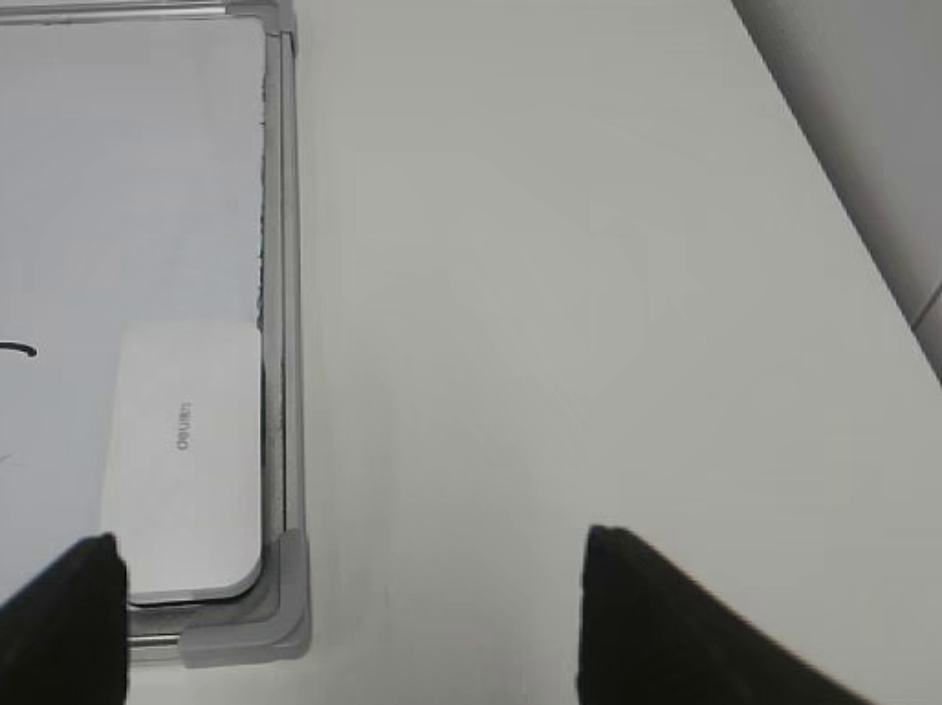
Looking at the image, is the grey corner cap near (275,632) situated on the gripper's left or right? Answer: left
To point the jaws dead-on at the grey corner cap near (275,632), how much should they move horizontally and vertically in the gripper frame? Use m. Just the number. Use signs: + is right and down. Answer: [-0.025, 0.143]
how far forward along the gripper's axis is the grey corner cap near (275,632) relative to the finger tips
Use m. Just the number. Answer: 0.172
